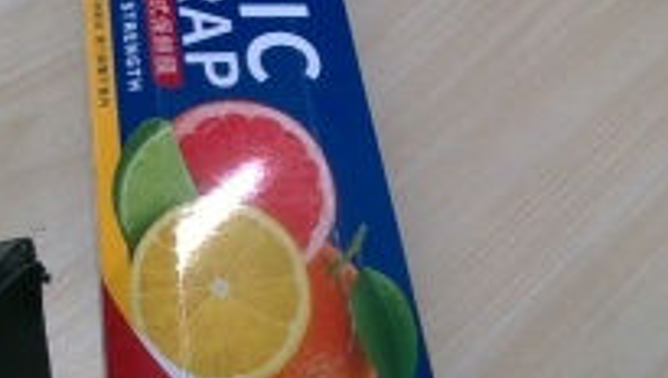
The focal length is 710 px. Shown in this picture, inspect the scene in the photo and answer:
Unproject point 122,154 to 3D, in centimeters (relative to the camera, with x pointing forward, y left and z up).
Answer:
(12.1, 3.7, 0.6)

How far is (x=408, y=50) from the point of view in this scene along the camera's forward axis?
0.207 metres

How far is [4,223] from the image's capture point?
6.38 inches

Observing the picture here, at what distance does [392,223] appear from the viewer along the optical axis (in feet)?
0.412

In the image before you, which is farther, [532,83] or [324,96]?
[532,83]

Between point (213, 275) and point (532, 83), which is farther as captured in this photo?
point (532, 83)

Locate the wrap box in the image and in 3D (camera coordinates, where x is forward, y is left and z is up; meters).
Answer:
[255, 285], at (0.115, 0.013, -0.016)

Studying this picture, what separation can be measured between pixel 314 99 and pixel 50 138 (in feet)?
0.258

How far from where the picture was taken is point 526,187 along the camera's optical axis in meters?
0.195

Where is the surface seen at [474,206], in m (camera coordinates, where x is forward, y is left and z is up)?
(0.189, -0.037, -0.005)

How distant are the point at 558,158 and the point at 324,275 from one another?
0.107m

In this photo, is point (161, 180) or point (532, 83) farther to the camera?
point (532, 83)

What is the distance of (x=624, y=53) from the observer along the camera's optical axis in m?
0.222

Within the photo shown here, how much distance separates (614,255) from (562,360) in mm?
34

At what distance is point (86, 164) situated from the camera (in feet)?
0.566

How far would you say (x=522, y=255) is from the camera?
18.6 centimetres

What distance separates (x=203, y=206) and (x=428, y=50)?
0.362ft

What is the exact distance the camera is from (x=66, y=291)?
159mm
